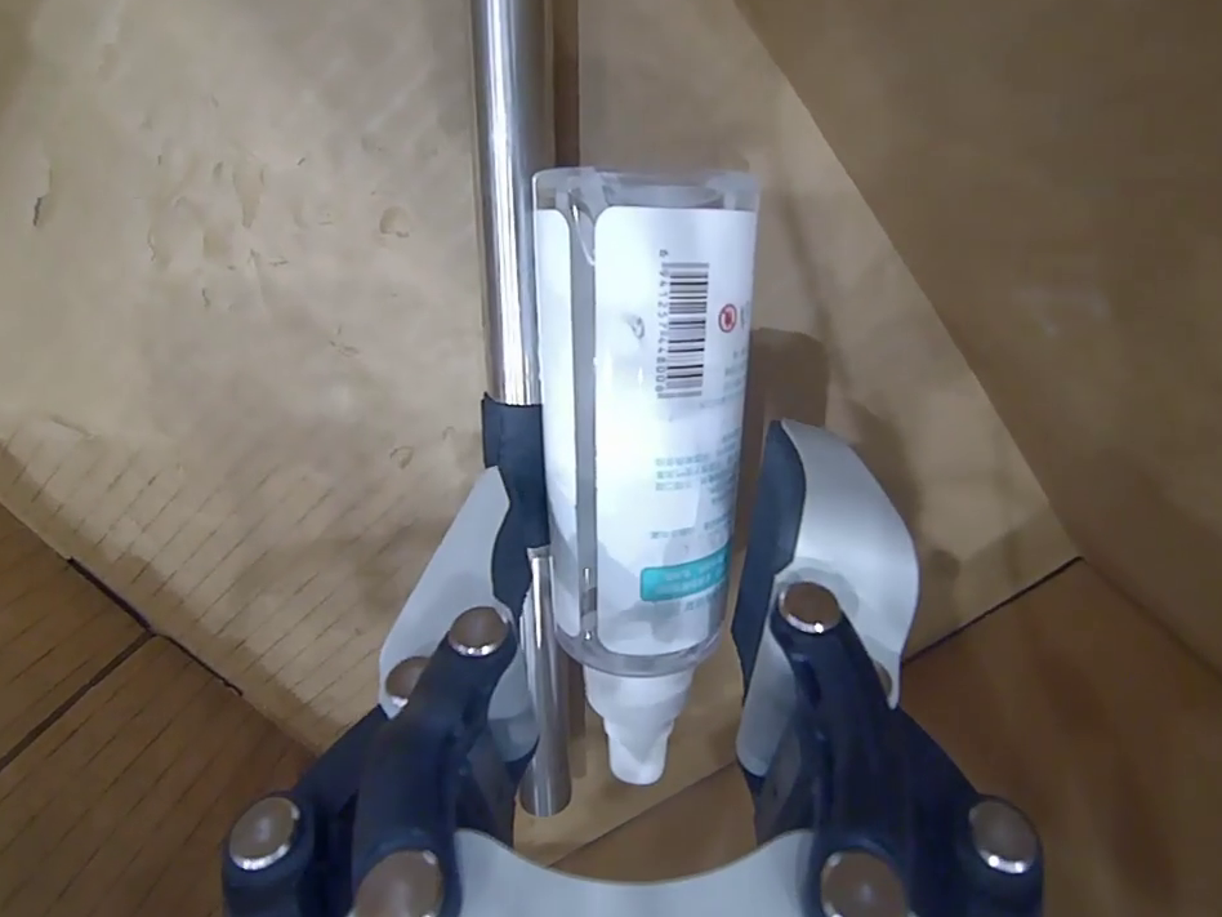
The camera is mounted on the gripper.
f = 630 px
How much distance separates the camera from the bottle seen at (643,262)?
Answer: 0.099 m
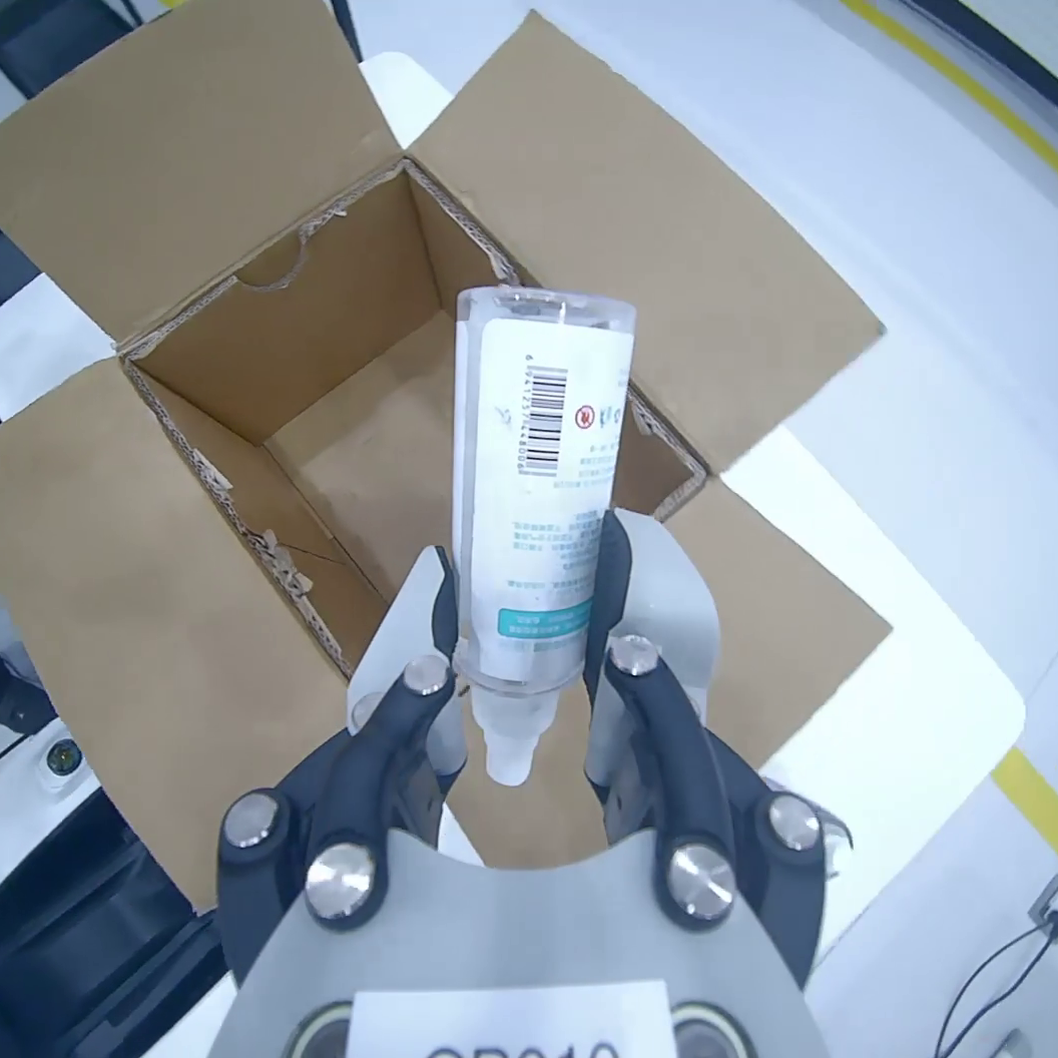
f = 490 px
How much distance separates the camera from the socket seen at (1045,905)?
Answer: 0.908 m
